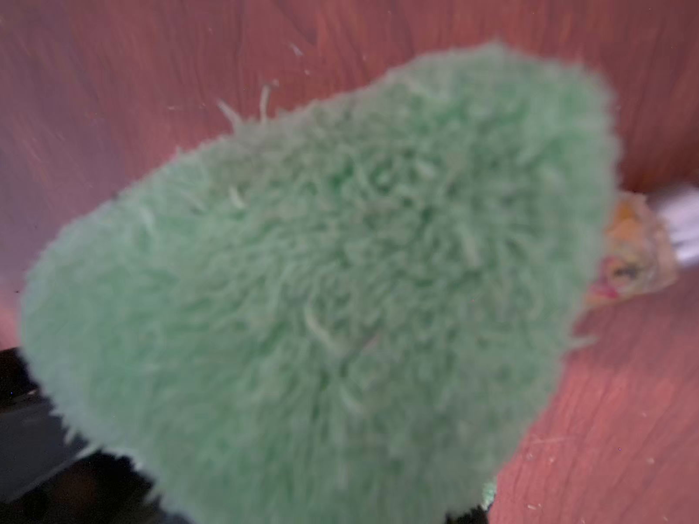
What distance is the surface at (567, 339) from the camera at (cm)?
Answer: Depth: 8.5cm.
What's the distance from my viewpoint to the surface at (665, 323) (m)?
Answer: Somewhere near 0.077m.
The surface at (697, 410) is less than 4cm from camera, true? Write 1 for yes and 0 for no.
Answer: 0
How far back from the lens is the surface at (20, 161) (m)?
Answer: It's about 0.134m away.
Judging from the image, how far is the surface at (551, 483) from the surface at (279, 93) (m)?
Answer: Roughly 0.169m.
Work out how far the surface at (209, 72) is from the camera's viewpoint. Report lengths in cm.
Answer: 8.7cm.
